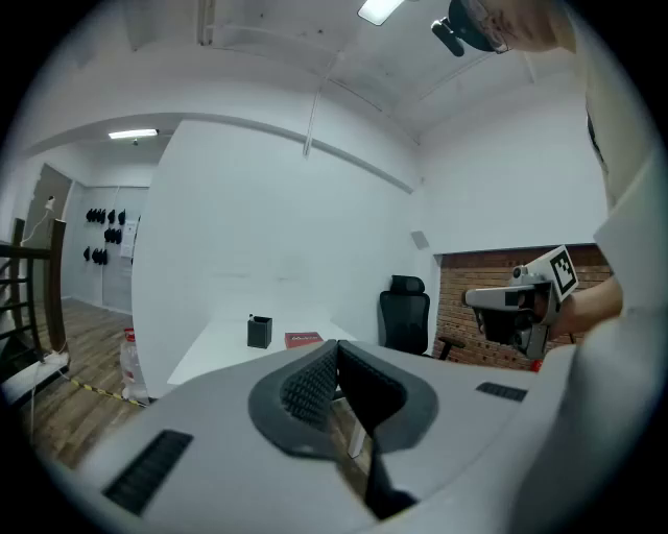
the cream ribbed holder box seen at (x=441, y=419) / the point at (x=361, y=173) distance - not in view
the holder seen at (x=259, y=333) depth (from camera) - 0.588 metres
sensor-to-point at (x=198, y=199) distance - 0.726 metres
